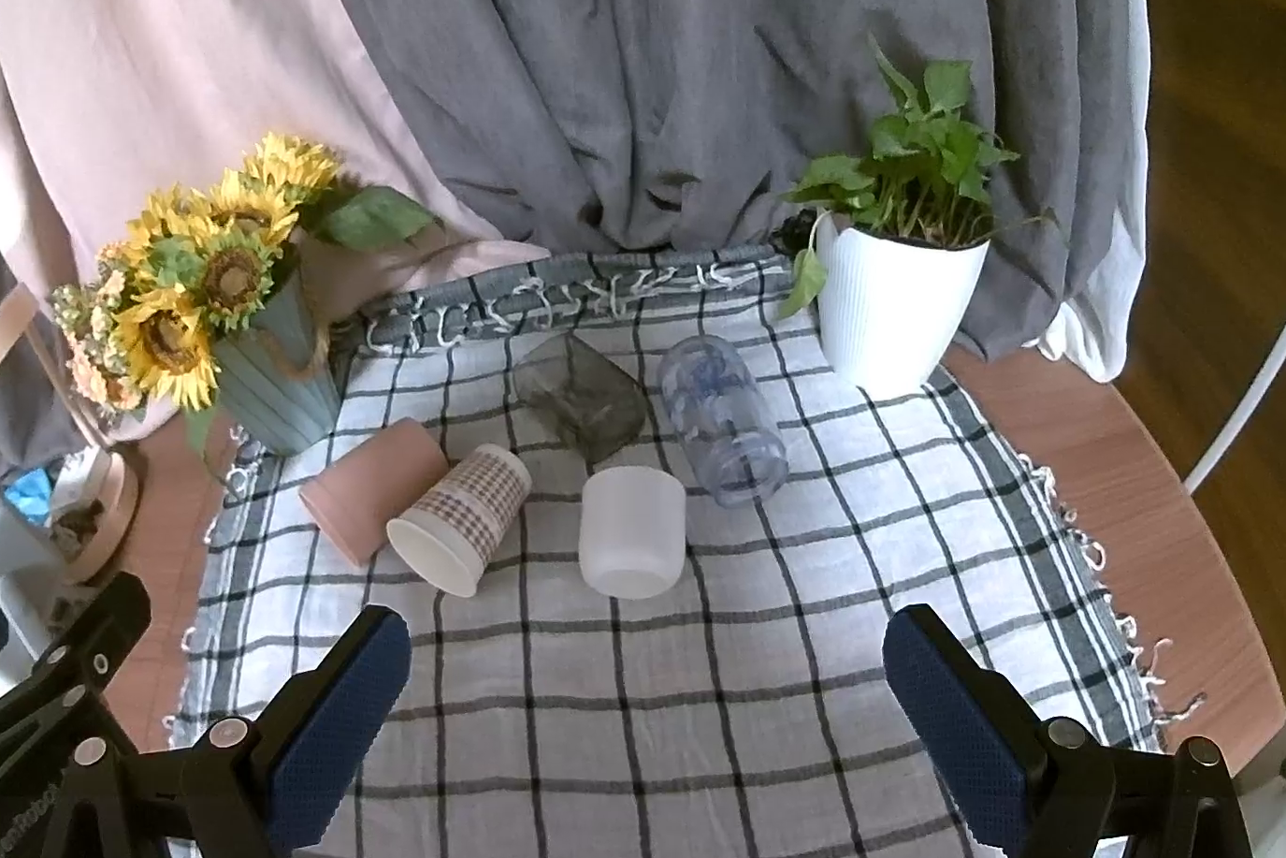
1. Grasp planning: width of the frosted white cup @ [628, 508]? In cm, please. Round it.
I'd put it at 6cm.
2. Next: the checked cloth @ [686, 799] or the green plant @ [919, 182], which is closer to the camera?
The checked cloth is closer to the camera.
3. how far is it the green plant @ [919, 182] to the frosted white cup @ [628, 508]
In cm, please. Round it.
The distance is about 32cm.
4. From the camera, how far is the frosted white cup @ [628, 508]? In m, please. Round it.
That's 0.34m.
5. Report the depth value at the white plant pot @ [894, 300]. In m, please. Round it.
0.38m, roughly.
